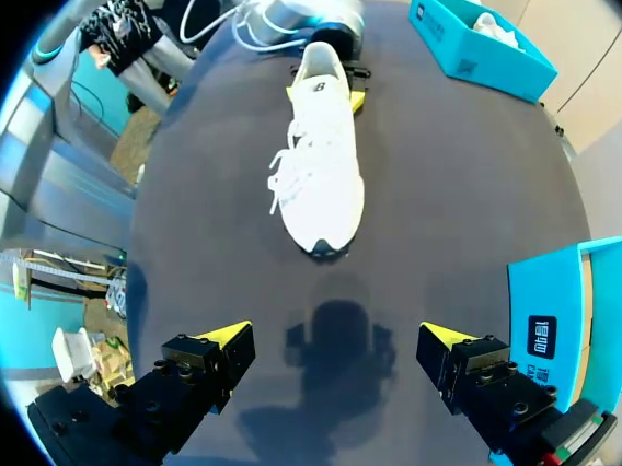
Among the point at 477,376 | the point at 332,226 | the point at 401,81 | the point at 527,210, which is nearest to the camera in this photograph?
the point at 477,376

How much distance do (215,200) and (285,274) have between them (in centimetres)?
15.9

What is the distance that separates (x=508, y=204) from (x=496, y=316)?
18.2 cm

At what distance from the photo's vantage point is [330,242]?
237 millimetres

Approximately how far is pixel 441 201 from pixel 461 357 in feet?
0.892

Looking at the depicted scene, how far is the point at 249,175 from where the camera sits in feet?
1.094

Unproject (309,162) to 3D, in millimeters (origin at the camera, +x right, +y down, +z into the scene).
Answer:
(-3, -77, 244)

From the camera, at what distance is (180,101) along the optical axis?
1.390ft

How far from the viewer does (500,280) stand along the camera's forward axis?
0.796ft

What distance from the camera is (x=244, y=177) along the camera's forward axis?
0.334m

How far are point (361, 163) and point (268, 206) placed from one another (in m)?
0.144

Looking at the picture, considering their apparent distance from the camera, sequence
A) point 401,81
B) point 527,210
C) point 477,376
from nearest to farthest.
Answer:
1. point 477,376
2. point 527,210
3. point 401,81

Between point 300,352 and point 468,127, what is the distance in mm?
455

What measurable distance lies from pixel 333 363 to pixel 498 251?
28.3 cm

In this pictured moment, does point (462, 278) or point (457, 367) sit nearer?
point (457, 367)

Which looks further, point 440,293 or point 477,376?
point 440,293

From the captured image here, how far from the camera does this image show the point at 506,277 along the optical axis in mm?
242

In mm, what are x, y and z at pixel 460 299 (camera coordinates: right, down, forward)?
(195, 87, 248)

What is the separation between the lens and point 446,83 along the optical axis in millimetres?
345

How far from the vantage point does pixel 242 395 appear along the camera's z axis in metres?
0.253

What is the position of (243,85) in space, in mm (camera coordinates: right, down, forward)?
(-149, -308, 399)

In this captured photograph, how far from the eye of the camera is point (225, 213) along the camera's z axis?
32.2cm

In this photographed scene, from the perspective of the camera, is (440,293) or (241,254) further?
(241,254)
